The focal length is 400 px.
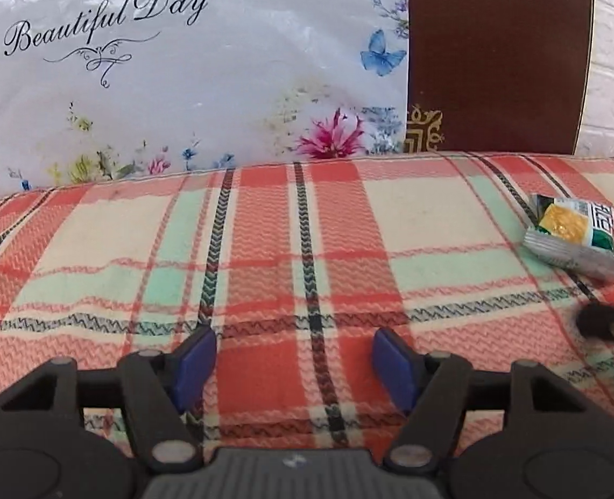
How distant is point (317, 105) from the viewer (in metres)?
0.297

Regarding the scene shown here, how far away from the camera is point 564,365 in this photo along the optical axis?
0.469 feet

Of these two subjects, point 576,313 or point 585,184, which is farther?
point 585,184

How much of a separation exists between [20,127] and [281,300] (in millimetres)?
272

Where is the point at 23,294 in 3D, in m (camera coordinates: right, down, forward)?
(-0.147, 0.024, 0.170)

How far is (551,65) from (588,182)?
11.7cm

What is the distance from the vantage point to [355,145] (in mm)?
319

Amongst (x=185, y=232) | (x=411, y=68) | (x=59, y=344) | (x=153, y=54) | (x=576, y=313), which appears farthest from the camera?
(x=411, y=68)

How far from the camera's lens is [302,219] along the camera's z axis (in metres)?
0.226

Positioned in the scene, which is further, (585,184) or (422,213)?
(585,184)

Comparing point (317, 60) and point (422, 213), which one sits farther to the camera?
point (317, 60)

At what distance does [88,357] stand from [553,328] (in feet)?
0.678

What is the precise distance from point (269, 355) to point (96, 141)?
0.787ft

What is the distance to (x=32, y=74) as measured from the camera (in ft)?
0.782

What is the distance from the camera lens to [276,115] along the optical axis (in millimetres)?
296

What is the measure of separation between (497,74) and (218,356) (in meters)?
0.315

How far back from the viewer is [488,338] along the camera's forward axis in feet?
0.519

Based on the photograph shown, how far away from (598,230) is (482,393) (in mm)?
155

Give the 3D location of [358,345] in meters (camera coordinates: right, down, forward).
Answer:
(0.021, 0.038, 0.156)

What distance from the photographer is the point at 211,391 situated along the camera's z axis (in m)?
0.136

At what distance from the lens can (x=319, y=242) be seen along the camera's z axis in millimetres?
210

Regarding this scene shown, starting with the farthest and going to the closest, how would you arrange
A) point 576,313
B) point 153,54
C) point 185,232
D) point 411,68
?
1. point 411,68
2. point 153,54
3. point 185,232
4. point 576,313

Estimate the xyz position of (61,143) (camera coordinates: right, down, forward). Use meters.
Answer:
(-0.201, -0.087, 0.277)
